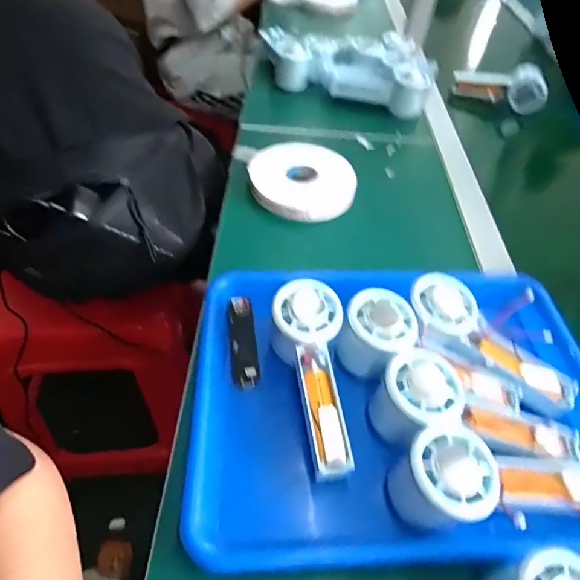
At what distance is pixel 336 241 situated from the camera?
27.99 inches

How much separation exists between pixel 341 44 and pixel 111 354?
676 mm

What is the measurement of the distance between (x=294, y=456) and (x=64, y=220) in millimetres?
324

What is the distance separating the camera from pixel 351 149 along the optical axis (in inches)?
26.51

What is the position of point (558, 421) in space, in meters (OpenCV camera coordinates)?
(0.212, 0.104, 0.350)

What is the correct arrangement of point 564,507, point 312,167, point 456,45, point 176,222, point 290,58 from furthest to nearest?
point 456,45, point 290,58, point 312,167, point 176,222, point 564,507

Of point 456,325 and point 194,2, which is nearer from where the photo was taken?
point 456,325

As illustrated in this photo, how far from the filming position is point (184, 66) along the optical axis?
4.148 ft

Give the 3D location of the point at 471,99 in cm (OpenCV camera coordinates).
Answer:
(33.1, -34.8, 80.7)

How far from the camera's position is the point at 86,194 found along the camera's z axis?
462 millimetres

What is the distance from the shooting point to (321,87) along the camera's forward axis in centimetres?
77.3

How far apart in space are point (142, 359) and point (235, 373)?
35.7cm

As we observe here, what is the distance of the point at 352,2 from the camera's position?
3.545 ft

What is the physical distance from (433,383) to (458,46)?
98.41 inches

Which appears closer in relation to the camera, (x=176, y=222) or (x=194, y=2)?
(x=176, y=222)

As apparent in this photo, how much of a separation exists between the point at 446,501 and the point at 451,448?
34mm

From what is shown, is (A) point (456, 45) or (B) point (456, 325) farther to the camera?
(A) point (456, 45)

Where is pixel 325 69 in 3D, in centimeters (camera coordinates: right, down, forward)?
(5.9, -36.1, 72.5)

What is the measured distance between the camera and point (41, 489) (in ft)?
0.91

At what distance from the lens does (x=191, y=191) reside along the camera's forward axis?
0.51m

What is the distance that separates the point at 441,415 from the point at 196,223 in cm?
34.2

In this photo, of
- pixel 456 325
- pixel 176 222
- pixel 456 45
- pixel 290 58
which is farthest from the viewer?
pixel 456 45

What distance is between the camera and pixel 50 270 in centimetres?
50.0
